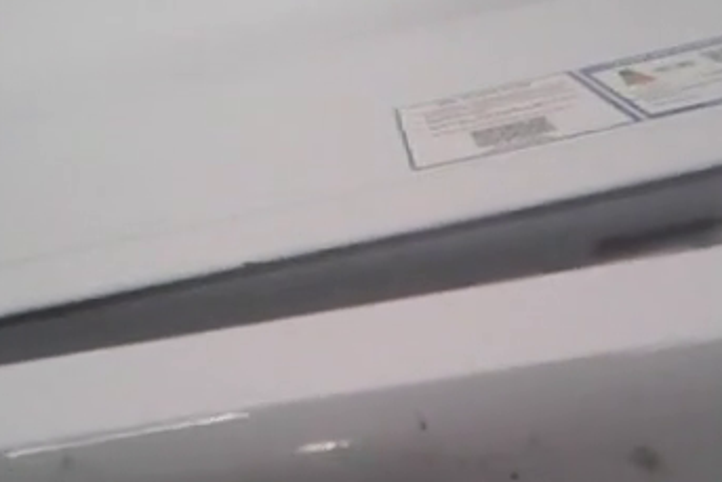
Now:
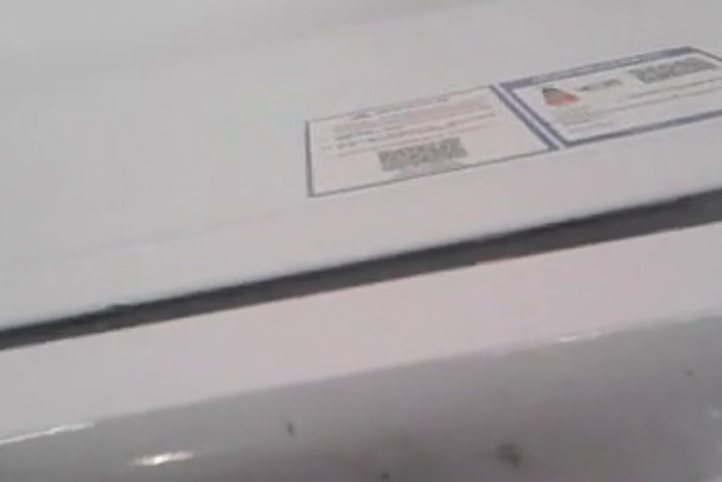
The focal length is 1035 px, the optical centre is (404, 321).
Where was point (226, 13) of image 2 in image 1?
[303, 20]
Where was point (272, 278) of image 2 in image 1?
[397, 232]
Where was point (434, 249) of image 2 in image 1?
[542, 205]
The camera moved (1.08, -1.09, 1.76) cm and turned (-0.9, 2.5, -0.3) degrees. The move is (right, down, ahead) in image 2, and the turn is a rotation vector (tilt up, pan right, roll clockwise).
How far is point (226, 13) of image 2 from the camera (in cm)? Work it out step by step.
In image 1: (303, 20)
Lens distortion: small
Corrected for the turn = (303, 20) rotated by (0.9, -2.5, 0.3) degrees = (258, 0)
Parallax in x = 258 - 226 = 32 px
Pixels from centre = 258 - 404 = -146 px
Depth = (focal length · move right - pixels from centre · move ahead) / parallax = (1035 · 1.08 - (-146) · 1.76) / 32 = (1117.8 - (-256.96)) / 32 = 1374.76 / 32 = 43.0 cm
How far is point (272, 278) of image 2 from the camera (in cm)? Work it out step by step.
In image 1: (397, 232)
Lens distortion: small
Corrected for the turn = (397, 232) rotated by (0.9, -2.5, 0.3) degrees = (352, 215)
Parallax in x = 352 - 272 = 80 px
Pixels from centre = 352 - 404 = -52 px
Depth = (focal length · move right - pixels from centre · move ahead) / parallax = (1035 · 1.08 - (-52) · 1.76) / 80 = (1117.8 - (-91.52)) / 80 = 1209.32 / 80 = 15.1 cm
